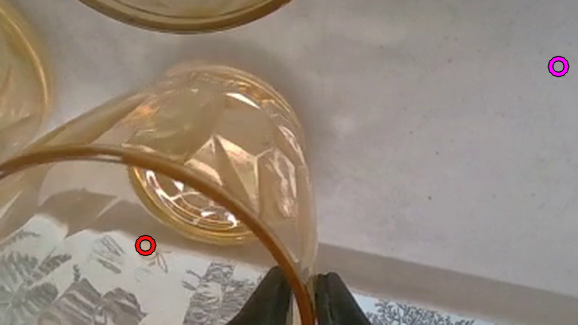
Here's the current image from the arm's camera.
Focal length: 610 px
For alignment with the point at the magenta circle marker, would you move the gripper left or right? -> Right.
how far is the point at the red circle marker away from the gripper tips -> 3.3 inches.
